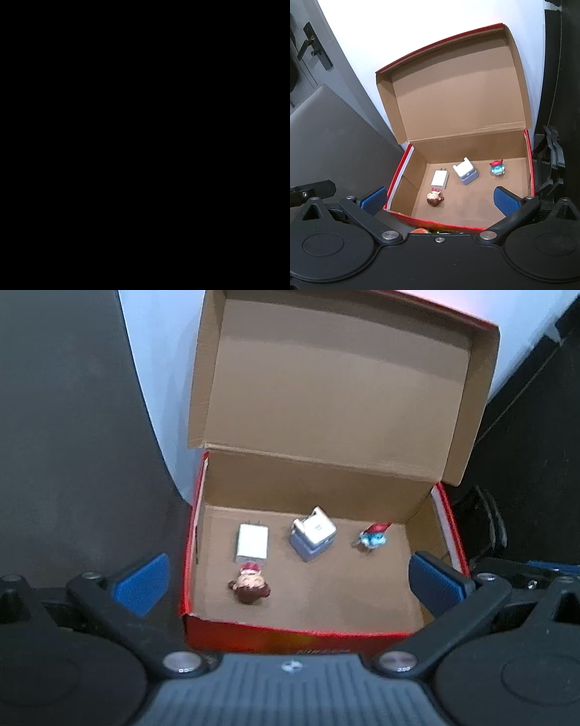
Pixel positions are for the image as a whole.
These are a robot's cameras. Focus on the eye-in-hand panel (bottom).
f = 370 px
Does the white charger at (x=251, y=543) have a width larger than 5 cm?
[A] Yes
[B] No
[B] No
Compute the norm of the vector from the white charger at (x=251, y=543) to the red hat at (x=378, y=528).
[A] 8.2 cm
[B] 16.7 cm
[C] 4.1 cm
[B] 16.7 cm
